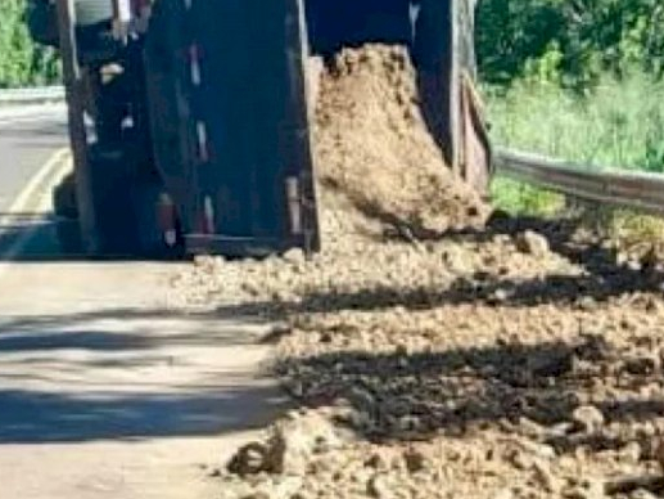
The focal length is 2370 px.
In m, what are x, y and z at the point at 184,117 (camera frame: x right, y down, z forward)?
(-1.17, -1.05, 18.86)

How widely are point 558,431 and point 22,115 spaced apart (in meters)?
60.8

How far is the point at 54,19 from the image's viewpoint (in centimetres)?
2030

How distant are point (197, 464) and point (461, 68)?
10219 millimetres

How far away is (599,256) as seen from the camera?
58.7 ft

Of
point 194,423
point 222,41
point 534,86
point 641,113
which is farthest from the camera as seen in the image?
point 534,86

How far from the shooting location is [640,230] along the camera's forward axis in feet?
61.6

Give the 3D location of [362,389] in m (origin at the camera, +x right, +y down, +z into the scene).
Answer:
(0.15, 0.69, 11.71)

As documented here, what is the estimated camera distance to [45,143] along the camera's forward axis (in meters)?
46.5

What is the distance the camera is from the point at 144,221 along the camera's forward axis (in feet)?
66.0

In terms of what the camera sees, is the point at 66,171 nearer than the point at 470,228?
No

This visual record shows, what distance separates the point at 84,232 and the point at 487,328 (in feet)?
23.0

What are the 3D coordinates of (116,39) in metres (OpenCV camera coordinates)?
(-1.81, -1.76, 19.89)

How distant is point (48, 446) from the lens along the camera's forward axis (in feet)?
34.3

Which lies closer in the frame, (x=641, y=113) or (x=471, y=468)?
(x=471, y=468)

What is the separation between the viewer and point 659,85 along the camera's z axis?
27233 millimetres

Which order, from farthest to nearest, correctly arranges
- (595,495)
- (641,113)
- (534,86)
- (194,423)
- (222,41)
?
1. (534,86)
2. (641,113)
3. (222,41)
4. (194,423)
5. (595,495)

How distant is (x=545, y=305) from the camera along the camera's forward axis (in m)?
14.9

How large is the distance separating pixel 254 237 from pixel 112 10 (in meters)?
2.64

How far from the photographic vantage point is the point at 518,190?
940 inches

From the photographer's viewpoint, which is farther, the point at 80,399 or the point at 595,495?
the point at 80,399

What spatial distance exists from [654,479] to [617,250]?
31.0ft

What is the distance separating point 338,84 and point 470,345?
6.64m
